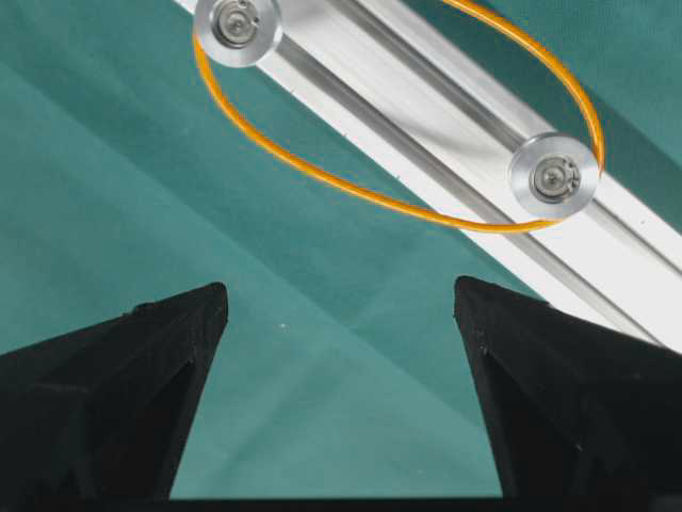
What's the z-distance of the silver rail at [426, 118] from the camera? 0.295 m
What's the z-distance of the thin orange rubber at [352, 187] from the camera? 0.296 m
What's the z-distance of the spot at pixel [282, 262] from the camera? 0.365 m
